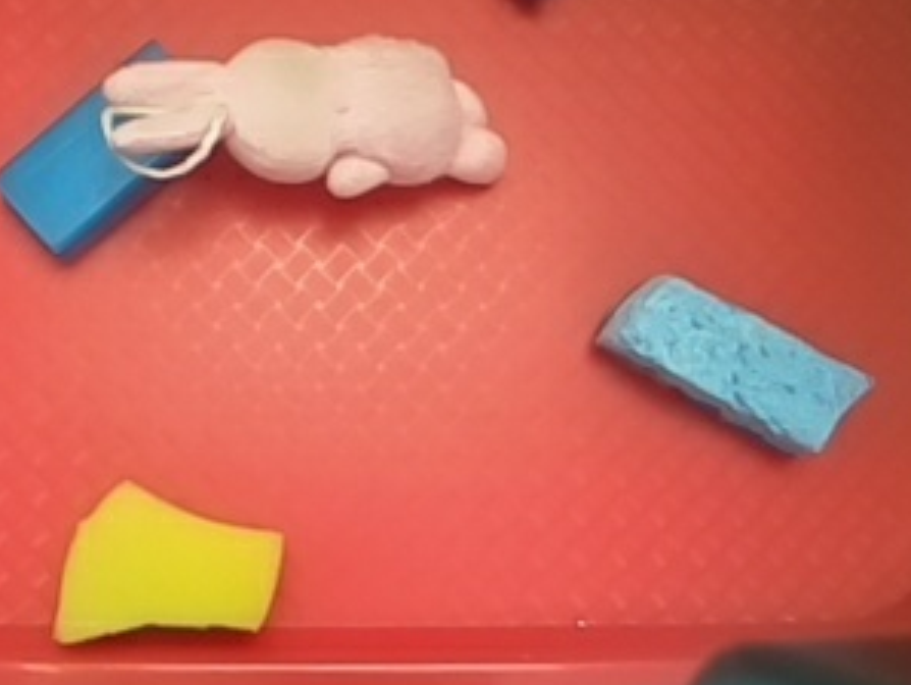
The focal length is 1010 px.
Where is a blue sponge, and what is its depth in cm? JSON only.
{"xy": [732, 362], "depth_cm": 27.2}
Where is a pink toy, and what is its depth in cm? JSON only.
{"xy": [343, 114], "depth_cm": 25.7}
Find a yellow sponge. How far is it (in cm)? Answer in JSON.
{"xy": [166, 567], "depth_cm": 26.2}
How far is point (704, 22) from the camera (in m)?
0.300
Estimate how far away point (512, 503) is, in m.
0.289
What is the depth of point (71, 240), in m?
0.281
